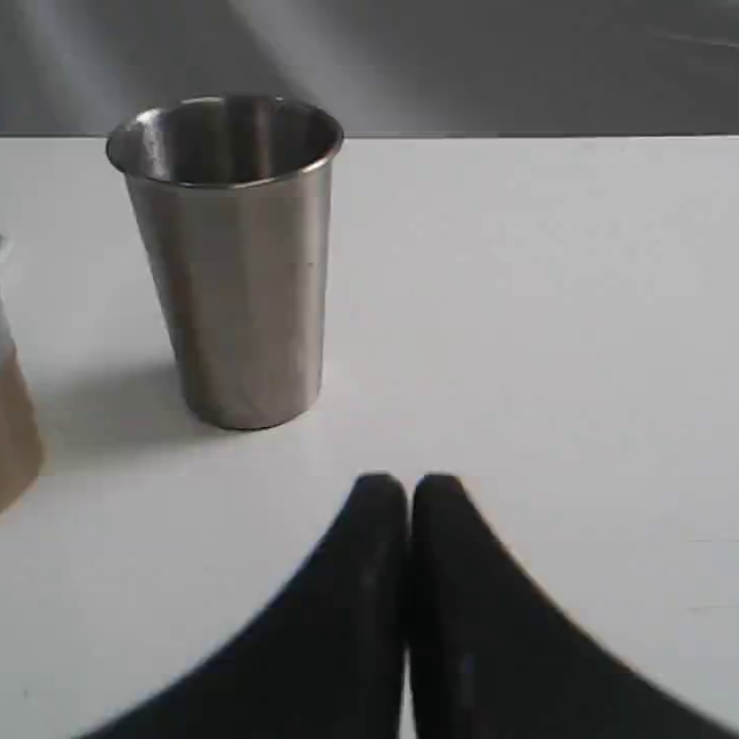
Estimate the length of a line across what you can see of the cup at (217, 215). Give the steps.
Actual size ~ 13.9 cm
Edges: (199, 417), (229, 96)
Apparent size = sqrt((229 - 199)**2 + (417 - 96)**2) = 322 px
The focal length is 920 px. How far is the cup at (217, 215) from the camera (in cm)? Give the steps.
Depth = focal length * actual size / apparent size = 920 * 13.9 / 322 = 39.7 cm
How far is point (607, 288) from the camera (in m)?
0.517
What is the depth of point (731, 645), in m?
0.319
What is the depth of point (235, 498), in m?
0.368
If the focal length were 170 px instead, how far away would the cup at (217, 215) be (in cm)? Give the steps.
Depth = focal length * actual size / apparent size = 170 * 13.9 / 322 = 7.3 cm
